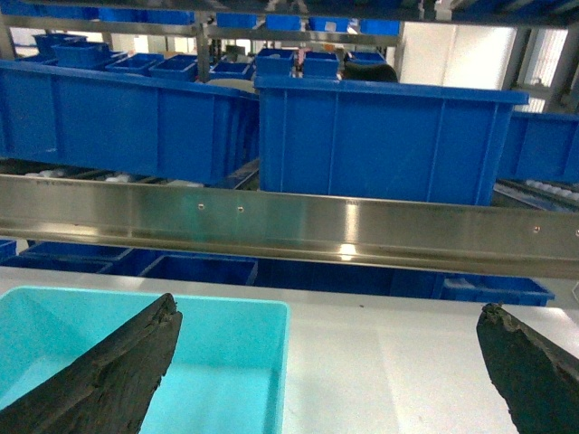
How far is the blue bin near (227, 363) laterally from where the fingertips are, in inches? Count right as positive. -3.7
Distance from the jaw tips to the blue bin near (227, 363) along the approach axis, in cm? 21.4
